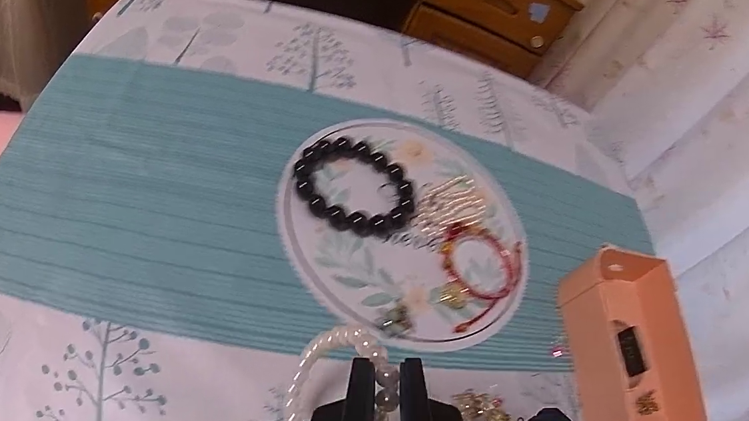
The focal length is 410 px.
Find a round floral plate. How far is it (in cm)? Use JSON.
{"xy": [367, 280], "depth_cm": 26.5}
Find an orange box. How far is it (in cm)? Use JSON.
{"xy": [638, 382], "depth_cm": 31.2}
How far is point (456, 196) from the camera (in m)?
0.334
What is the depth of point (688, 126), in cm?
49.8
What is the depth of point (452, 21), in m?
0.820
